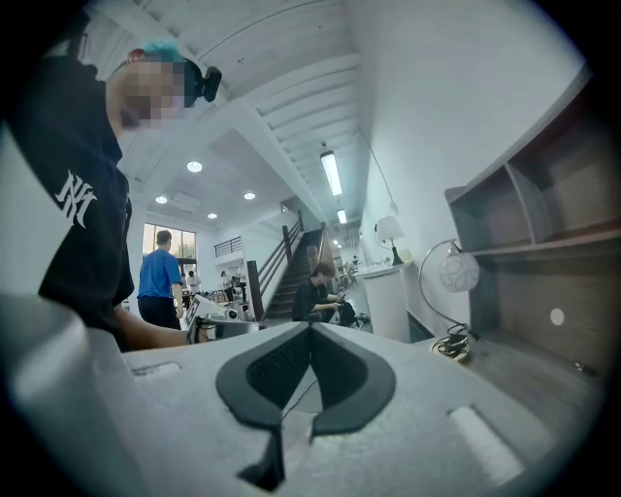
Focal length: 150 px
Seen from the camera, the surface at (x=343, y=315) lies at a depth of 143.0 centimetres.
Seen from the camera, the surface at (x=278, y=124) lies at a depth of 145.8 centimetres.
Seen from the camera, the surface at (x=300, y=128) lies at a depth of 158.1 centimetres.
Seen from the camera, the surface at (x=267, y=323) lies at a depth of 265.9 centimetres.
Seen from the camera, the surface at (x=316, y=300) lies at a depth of 167.0 centimetres.
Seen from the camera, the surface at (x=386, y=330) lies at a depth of 92.1 centimetres.
